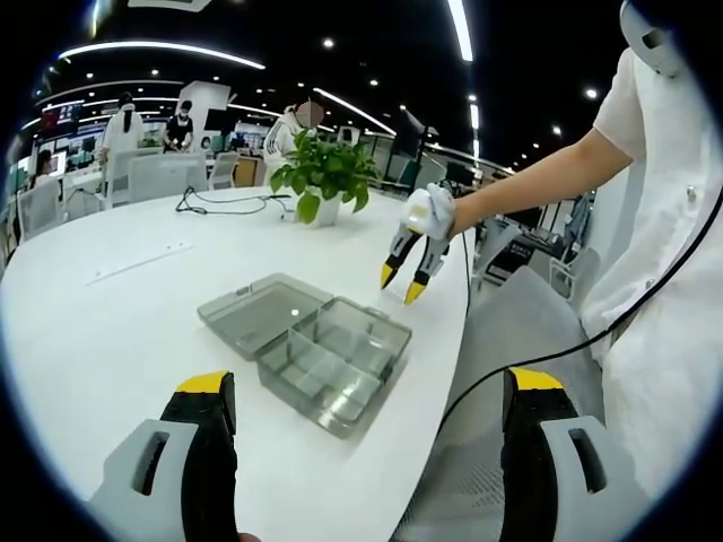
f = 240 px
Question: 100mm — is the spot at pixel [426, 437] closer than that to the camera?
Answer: no

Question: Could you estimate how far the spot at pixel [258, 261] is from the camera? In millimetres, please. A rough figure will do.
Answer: 448mm

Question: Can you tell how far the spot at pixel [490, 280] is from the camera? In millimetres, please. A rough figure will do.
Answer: 2780mm

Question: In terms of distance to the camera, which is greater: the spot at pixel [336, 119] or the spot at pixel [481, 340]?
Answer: the spot at pixel [336, 119]

